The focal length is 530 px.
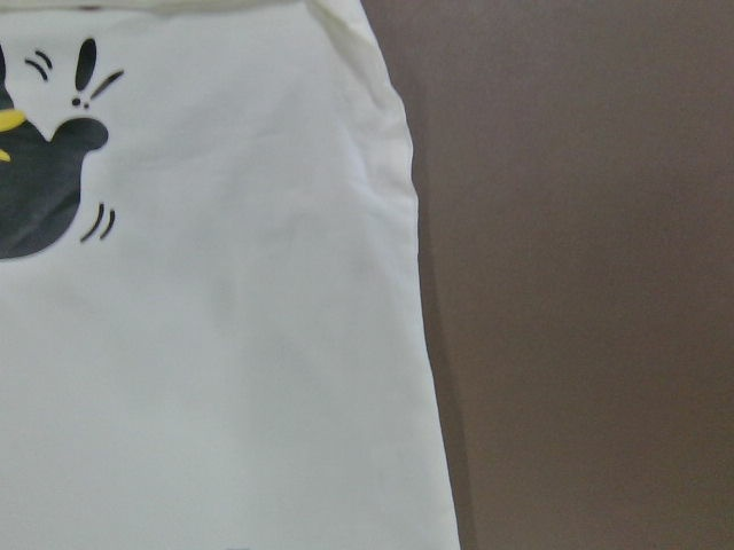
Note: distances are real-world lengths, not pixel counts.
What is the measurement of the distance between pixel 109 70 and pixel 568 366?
0.27 metres

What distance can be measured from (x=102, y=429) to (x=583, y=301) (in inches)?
9.32

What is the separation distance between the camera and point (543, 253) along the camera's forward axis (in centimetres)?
25.2

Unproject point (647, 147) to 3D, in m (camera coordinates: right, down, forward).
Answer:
(0.133, -0.060, 0.253)

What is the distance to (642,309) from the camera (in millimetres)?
247

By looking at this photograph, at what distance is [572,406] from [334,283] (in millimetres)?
125

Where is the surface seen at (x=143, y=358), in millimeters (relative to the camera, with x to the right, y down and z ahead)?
(-109, 41, 257)

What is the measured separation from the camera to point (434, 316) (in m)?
0.25

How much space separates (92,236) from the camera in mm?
260

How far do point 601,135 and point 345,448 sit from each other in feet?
0.63

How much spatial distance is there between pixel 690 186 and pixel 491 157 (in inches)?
3.71

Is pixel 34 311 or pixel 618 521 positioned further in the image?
pixel 34 311

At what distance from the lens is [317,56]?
0.26 metres

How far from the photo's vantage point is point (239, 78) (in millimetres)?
259

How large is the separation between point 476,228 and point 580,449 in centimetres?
11.3

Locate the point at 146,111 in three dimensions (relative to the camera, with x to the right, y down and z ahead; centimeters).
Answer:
(-11.0, -8.0, 26.1)

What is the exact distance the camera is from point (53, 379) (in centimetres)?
25.8

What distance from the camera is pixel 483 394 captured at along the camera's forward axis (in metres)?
0.25

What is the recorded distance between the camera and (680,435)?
24.1 centimetres
